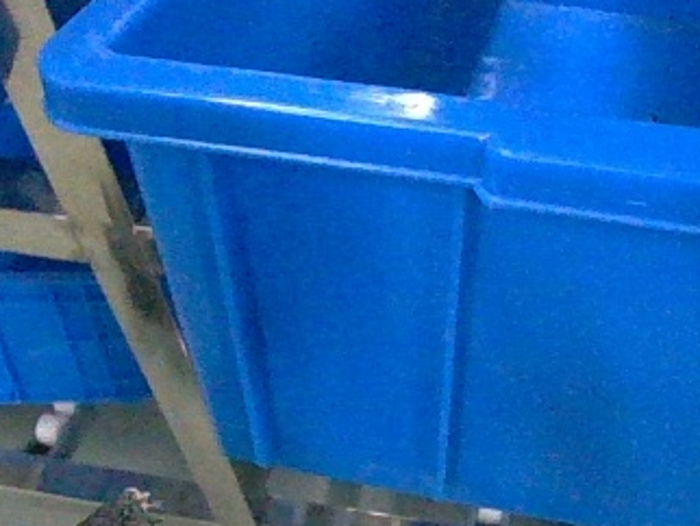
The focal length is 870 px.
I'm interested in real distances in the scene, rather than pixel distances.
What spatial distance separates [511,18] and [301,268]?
1.496ft

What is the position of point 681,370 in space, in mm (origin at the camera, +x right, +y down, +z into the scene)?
(93, 30, 233)

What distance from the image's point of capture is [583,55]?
60.8 cm

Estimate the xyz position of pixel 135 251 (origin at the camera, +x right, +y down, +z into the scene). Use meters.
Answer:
(-0.116, -0.006, 0.491)

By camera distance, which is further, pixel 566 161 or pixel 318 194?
pixel 318 194

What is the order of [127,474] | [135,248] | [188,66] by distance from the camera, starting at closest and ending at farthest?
[188,66], [135,248], [127,474]

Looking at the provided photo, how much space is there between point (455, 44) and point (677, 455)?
0.417 m

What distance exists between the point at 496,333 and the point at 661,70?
417mm

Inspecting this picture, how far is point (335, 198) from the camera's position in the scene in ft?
0.751

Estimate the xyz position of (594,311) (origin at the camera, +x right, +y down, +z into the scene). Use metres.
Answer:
(0.066, 0.013, 0.228)

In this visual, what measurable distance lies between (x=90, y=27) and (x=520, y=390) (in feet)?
0.518

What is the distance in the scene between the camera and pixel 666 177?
183mm

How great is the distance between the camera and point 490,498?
30.4 centimetres

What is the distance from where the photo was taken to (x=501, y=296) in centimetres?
23.5

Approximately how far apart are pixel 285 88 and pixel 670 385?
134 mm

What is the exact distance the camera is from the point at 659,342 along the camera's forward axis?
227 mm

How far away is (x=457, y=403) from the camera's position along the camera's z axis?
0.271 metres

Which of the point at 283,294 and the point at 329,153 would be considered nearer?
the point at 329,153

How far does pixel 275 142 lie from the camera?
0.212 m

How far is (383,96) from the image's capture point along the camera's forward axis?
20.9cm

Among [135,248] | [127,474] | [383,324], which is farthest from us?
[127,474]

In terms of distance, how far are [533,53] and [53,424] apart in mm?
596
